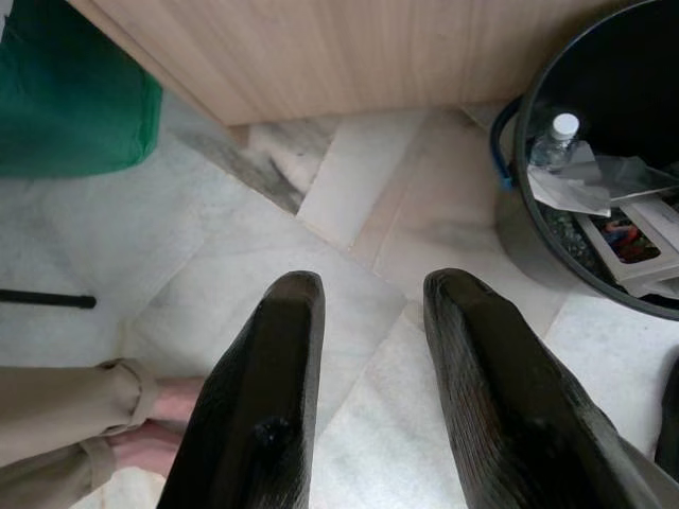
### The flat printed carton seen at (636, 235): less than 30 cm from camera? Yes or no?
no

